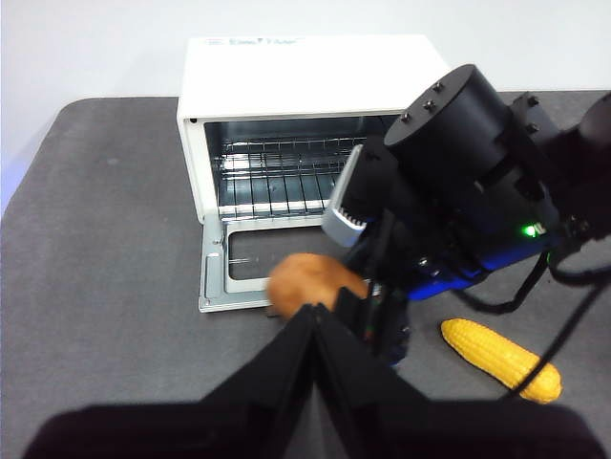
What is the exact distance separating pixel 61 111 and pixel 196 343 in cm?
60.7

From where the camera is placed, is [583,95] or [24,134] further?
[583,95]

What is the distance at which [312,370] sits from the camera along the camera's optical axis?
11.3cm

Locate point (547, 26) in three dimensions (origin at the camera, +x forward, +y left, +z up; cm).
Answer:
(88.4, -47.7, 41.4)

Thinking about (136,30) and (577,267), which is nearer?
(577,267)

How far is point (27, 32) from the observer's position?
2.546 ft

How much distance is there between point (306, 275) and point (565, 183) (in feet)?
0.54

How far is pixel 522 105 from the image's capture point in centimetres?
24.9

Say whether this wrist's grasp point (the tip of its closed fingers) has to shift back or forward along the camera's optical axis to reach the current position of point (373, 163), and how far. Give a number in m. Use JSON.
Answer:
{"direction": "forward", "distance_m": 0.147}

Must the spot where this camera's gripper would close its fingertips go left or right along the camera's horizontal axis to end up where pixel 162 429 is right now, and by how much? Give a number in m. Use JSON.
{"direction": "left", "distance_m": 0.019}

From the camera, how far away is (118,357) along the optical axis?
0.50 m

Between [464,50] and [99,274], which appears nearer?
[99,274]

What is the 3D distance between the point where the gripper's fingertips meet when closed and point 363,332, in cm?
15.6

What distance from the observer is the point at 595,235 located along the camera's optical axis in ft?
0.80

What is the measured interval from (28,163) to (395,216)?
38.17 inches

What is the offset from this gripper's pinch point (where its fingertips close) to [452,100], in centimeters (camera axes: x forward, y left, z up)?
(11.4, -7.5, 10.0)

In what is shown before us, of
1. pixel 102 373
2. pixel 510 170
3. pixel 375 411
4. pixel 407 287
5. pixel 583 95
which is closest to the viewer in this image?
pixel 375 411

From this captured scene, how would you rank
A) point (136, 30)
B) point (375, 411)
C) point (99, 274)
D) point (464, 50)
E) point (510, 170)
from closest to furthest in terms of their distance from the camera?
1. point (375, 411)
2. point (510, 170)
3. point (99, 274)
4. point (136, 30)
5. point (464, 50)

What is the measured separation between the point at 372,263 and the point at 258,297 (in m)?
0.25

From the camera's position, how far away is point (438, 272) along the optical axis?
0.950 ft

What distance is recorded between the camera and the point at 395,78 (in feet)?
1.85

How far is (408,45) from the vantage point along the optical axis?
637 mm

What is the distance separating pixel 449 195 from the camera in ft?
0.86

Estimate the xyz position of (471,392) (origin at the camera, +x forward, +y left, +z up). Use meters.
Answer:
(0.485, -0.176, -0.181)

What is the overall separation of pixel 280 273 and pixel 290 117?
0.25 m

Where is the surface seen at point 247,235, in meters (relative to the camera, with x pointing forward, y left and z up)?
(0.638, 0.096, -0.008)

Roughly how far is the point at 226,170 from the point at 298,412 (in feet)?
1.98
